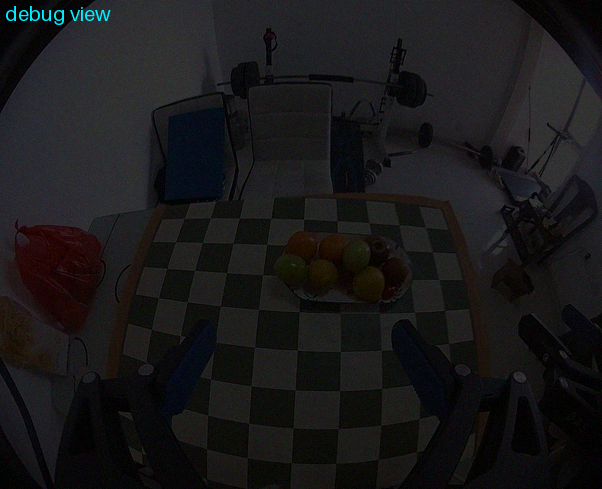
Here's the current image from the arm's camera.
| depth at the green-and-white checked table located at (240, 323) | 43.5 cm |
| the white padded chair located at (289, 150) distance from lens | 112.4 cm |
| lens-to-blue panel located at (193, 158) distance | 93.3 cm |
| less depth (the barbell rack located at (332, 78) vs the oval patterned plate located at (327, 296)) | The oval patterned plate |
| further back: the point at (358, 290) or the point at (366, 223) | The point at (366, 223) |
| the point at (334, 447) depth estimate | 31.0 cm |
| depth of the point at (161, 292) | 46.4 cm |
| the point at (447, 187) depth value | 174.6 cm |
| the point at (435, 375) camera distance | 6.8 cm |
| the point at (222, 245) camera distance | 52.8 cm |
